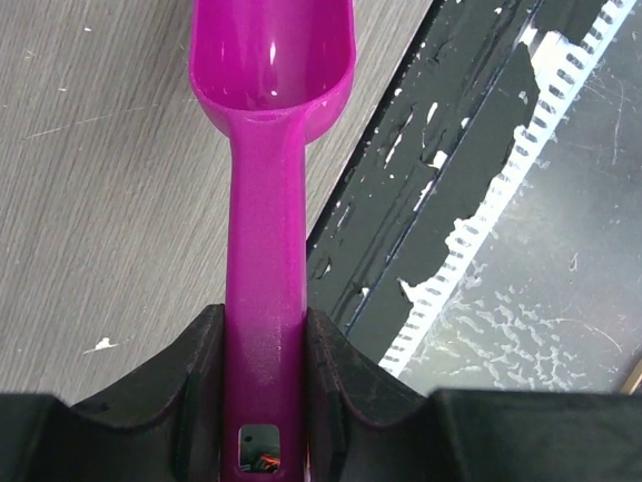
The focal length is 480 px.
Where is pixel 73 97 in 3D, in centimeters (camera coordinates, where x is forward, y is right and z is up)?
(25.5, -13.7, 8.0)

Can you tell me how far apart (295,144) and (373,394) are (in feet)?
0.302

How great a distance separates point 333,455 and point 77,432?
0.136 feet

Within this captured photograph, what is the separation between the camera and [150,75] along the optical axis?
0.265 meters

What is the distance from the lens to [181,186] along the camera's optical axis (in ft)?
0.964

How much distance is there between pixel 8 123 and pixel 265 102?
161mm

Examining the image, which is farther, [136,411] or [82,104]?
[82,104]

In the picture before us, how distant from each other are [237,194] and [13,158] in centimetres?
18.9

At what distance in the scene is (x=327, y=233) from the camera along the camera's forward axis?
340 millimetres

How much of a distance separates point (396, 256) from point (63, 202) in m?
0.231

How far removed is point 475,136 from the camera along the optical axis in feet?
1.143

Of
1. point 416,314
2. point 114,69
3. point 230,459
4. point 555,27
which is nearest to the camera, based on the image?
point 230,459

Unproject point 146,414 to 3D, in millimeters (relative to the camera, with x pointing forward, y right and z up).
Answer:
(60, -23, -23)

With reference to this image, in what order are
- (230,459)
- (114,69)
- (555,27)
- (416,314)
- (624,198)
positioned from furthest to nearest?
(624,198) → (416,314) → (555,27) → (114,69) → (230,459)

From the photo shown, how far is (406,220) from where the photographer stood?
358 mm

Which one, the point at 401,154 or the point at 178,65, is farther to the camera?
the point at 401,154

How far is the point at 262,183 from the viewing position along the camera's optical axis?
143 mm

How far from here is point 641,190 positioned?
421 millimetres

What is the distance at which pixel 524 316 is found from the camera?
0.434 meters

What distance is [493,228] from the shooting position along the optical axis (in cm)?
38.5

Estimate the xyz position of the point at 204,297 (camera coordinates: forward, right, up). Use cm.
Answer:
(32.8, -8.2, -3.9)

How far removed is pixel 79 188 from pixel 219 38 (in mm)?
144

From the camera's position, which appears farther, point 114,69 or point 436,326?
point 436,326
